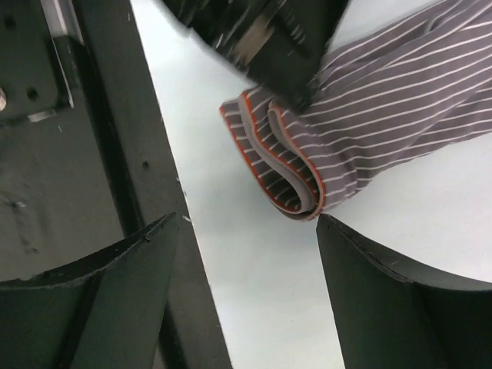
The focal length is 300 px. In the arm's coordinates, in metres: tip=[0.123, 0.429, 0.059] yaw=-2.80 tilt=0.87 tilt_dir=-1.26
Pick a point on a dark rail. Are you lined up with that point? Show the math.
Dark rail: pixel (115, 192)
Where the gripper would land if it went straight down: (239, 210)
Gap right in the picture ~ -0.079 m
Gap up in the picture ~ 0.012 m
Picture right, in the arm's axes = (cos(yaw), sin(yaw)) = (cos(-2.80), sin(-2.80)) = (-0.942, -0.335)
Picture up, in the arm's axes = (-sin(yaw), cos(yaw)) = (0.335, -0.942)
Move = gap right * picture right + gap up * picture up = -0.079 * (-0.942, -0.335) + 0.012 * (0.335, -0.942) = (0.078, 0.015) m
Goal = tip + move = (0.123, 0.429) + (0.078, 0.015) = (0.201, 0.444) m
Length of the move = sqrt(0.078**2 + 0.015**2) = 0.079 m
Lined up (within 0.02 m)? 0.079 >= 0.02, so no
